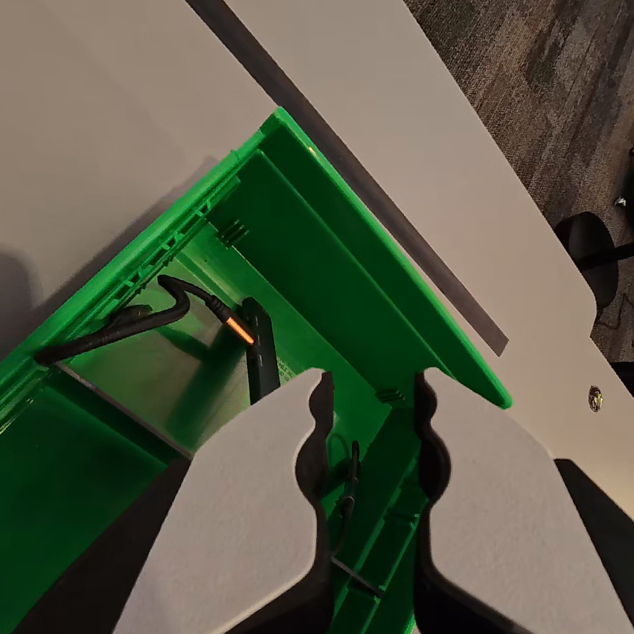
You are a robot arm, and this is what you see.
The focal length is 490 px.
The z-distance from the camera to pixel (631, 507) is 0.598 m.
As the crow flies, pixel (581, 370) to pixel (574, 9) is 2.189 m.
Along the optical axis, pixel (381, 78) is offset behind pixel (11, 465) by 0.186 m.
